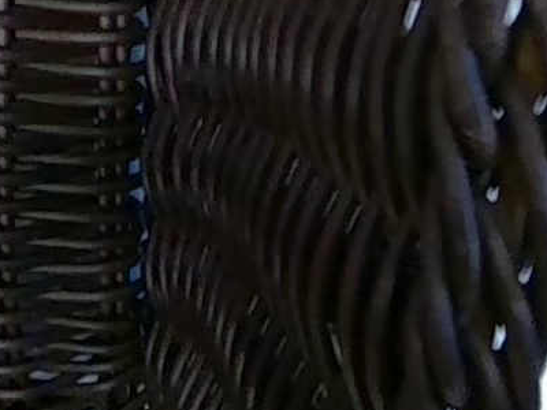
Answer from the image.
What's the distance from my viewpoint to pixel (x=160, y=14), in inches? It's roughly 6.9 inches from the lens.
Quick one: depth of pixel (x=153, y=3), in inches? Around 7.0 inches.
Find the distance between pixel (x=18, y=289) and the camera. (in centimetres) I'd say 19.3 centimetres.
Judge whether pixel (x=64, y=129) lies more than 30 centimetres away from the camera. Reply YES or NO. NO.
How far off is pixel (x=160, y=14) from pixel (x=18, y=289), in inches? 2.7 inches or so.
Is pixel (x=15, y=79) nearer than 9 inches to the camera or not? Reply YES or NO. YES.
